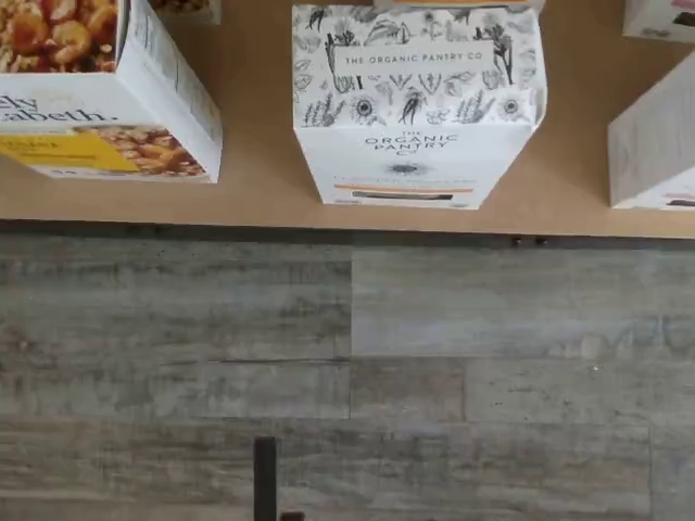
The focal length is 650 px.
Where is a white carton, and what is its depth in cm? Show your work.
Location: (420, 102)
Opposite edges: (294, 105), (544, 109)
Span in pixels = √((544 - 294)² + (109 - 105)²) = 250 px
Actual span ≈ 12.2 cm
Depth = focal length · actual span / span in pixels = 650 · 12.2 / 250 = 31.7 cm
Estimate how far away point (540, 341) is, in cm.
55.6
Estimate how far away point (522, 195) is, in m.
0.500
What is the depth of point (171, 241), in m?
0.578
